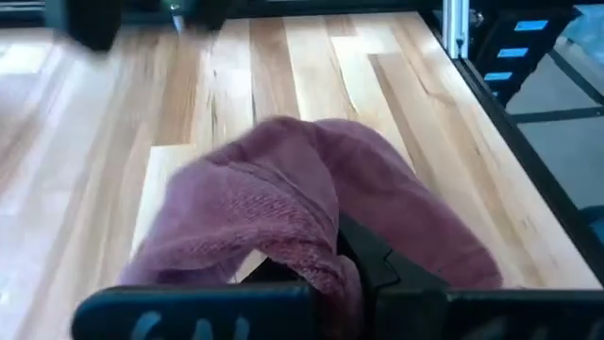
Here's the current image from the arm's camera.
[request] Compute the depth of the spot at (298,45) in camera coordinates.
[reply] That's 14.2 in.
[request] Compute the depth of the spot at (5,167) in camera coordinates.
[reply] That's 9.8 in.
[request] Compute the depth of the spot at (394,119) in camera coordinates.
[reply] That's 11.6 in.
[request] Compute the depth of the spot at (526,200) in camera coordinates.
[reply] That's 9.6 in.
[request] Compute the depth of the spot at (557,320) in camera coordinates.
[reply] That's 1.4 in.
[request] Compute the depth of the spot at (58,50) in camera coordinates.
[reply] That's 13.4 in.
